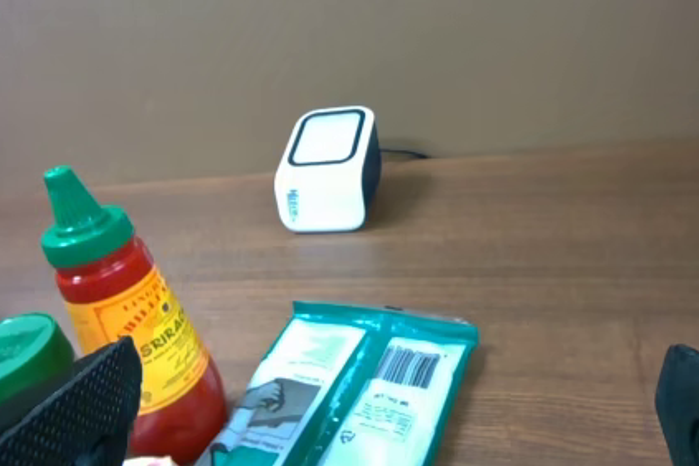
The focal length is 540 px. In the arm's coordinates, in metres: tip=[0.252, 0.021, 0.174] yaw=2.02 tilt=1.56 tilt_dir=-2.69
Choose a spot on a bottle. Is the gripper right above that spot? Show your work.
Bottle: pixel (116, 293)
Spot straight below the gripper: below the image
Offset right in the image ≈ -0.153 m
Offset up in the image ≈ 0.140 m
Image right, in the arm's axes = (cos(yaw), sin(yaw)) = (cos(2.02), sin(2.02)) = (-0.434, 0.901)
Image up, in the arm's axes = (-sin(yaw), cos(yaw)) = (-0.901, -0.434)
Move = offset right * image right + offset up * image up = -0.153 * (-0.434, 0.901) + 0.140 * (-0.901, -0.434) = (-0.060, -0.199) m
New position = tip + move = (0.252, 0.021) + (-0.060, -0.199) = (0.192, -0.178) m
Distance to move = sqrt((-0.060)^2 + (-0.199)^2) = 0.208 m
Lined up (within 0.02 m)? 0.208 >= 0.02, so no
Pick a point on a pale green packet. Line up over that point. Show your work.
Pale green packet: pixel (344, 407)
Spot straight below the gripper: below the image
Offset right in the image ≈ -0.059 m
Offset up in the image ≈ 0.145 m
Image right, in the arm's axes = (cos(yaw), sin(yaw)) = (cos(2.02), sin(2.02)) = (-0.434, 0.901)
Image up, in the arm's axes = (-sin(yaw), cos(yaw)) = (-0.901, -0.434)
Move = offset right * image right + offset up * image up = -0.059 * (-0.434, 0.901) + 0.145 * (-0.901, -0.434) = (-0.105, -0.116) m
New position = tip + move = (0.252, 0.021) + (-0.105, -0.116) = (0.147, -0.095) m
Distance to move = sqrt((-0.105)^2 + (-0.116)^2) = 0.156 m
Lined up already (within 0.02 m)? 0.156 >= 0.02, so no
